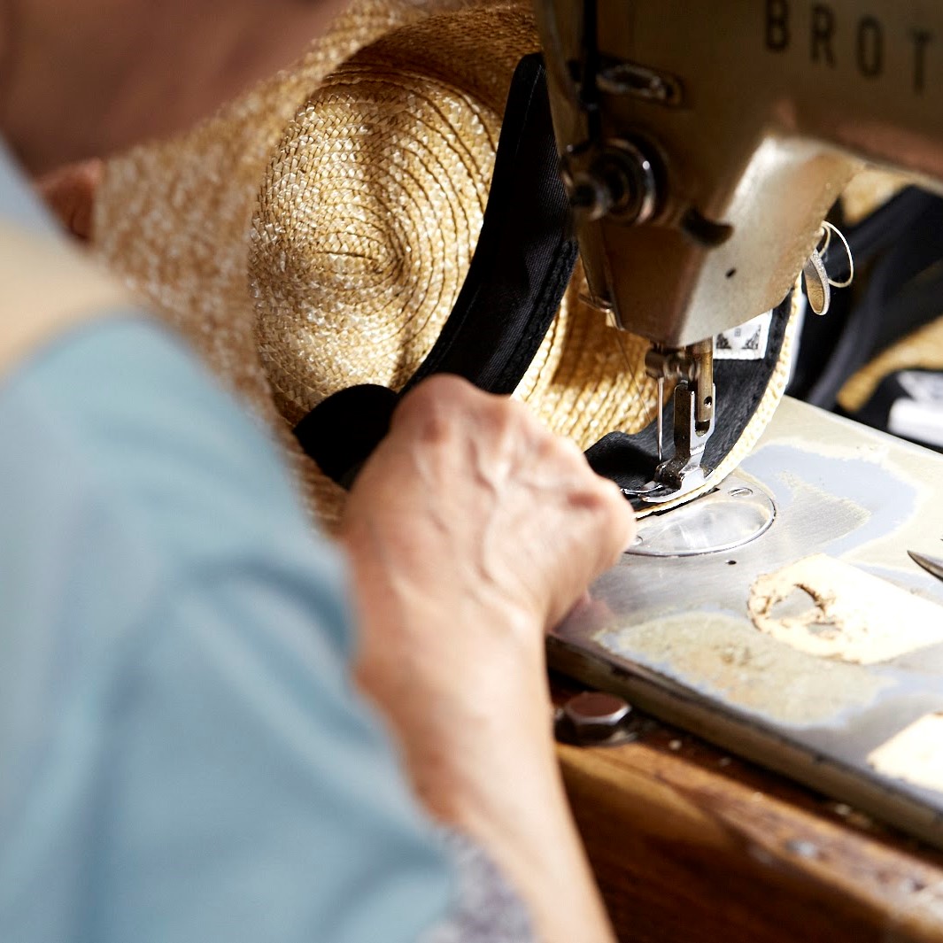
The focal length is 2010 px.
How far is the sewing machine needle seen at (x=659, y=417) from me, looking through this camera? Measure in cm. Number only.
60.1
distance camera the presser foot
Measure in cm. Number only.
60.2
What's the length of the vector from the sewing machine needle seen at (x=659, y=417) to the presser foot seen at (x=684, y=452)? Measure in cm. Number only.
1.3
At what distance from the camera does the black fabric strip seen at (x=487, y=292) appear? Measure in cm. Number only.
67.7
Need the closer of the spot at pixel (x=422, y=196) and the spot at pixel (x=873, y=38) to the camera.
spot at pixel (x=873, y=38)
